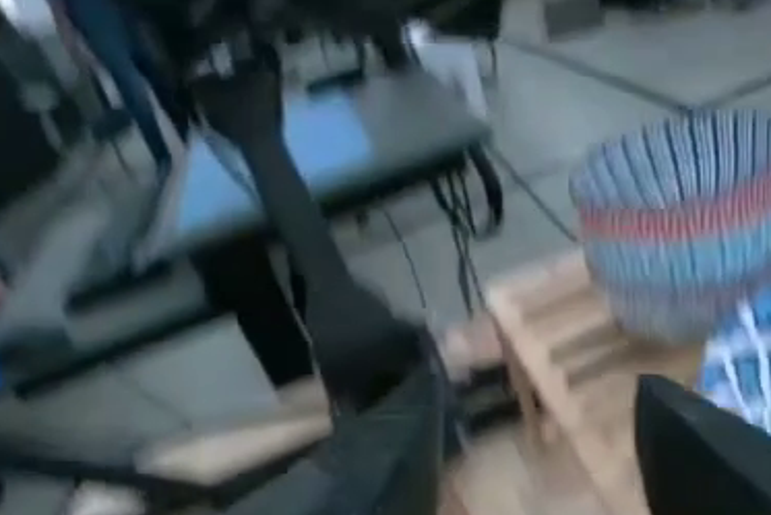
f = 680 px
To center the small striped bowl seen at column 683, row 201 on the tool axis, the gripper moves 8.8 centimeters right and 2.1 centimeters down.
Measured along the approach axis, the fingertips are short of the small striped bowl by 22.5 centimeters.
